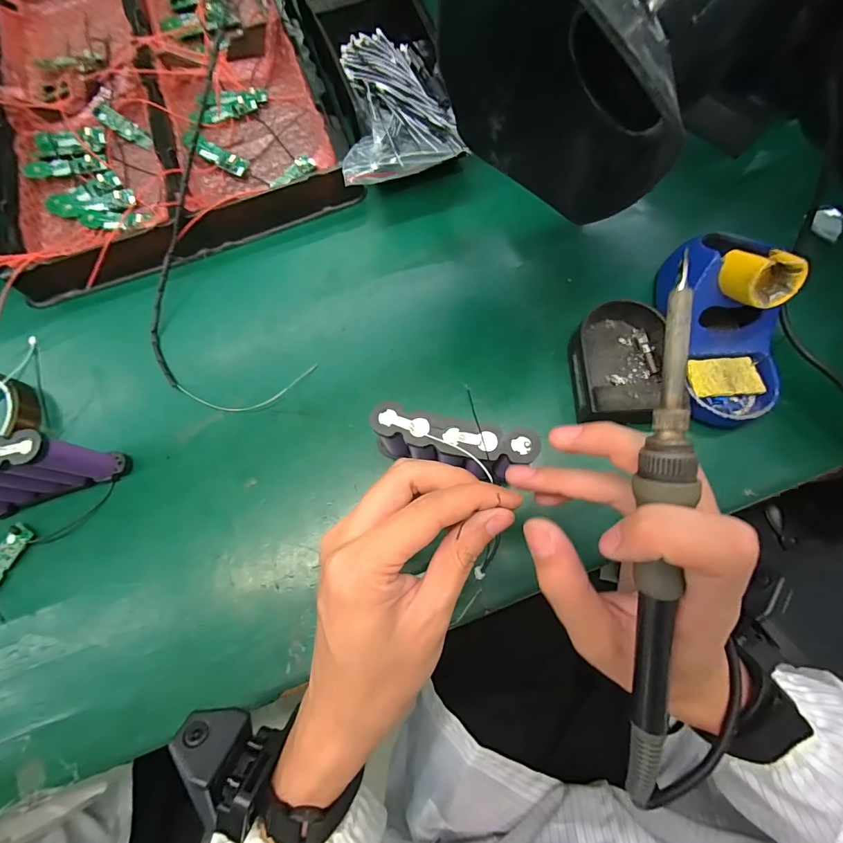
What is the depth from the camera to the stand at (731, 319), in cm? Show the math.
Opposite edges: (731, 234), (731, 429)
Actual size across the line of sight ≈ 14.9 cm
Size in the image = 429 - 234 = 195 px
Focal length ≈ 400 px
Distance = focal length · actual size / size in the image = 400 · 14.9 / 195 = 30.6 cm
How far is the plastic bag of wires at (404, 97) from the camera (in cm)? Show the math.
Opposite edges: (377, 28), (377, 184)
Actual size across the line of sight ≈ 14.5 cm
Size in the image = 184 - 28 = 156 px
Distance = focal length · actual size / size in the image = 400 · 14.5 / 156 = 37.2 cm
